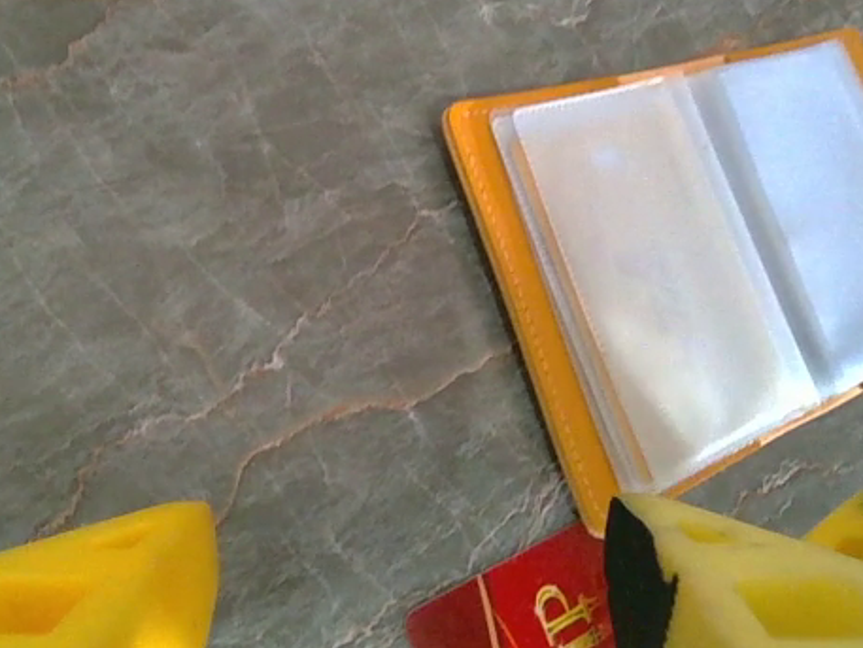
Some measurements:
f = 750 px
Determine the left-right offset of the red card from the fingertips. In metres, please. Return JSON. Count right as positive.
Answer:
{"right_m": 0.024}
How far forward until the jaws are level with the red card in metres? Return JSON.
Answer:
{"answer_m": 0.037}
How much should the hand move up or down, in its own frame, to line up with the red card in metres? Return JSON. Use signs: + is up.
Answer:
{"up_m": -0.069}
